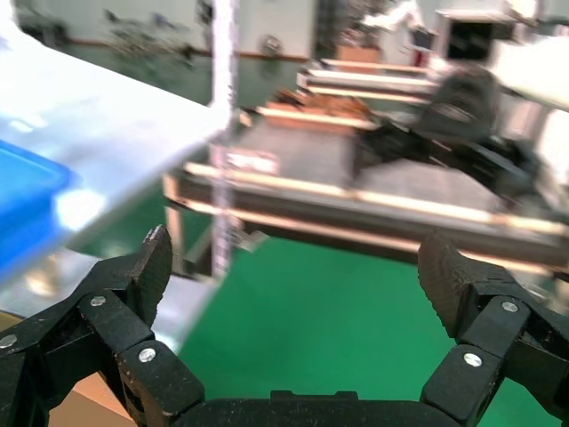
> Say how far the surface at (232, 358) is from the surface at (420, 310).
0.33m
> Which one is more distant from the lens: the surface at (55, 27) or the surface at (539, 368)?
the surface at (55, 27)
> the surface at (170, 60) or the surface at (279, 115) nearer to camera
the surface at (279, 115)
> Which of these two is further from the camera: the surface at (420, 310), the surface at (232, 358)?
the surface at (420, 310)
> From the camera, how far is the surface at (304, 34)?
4.99m
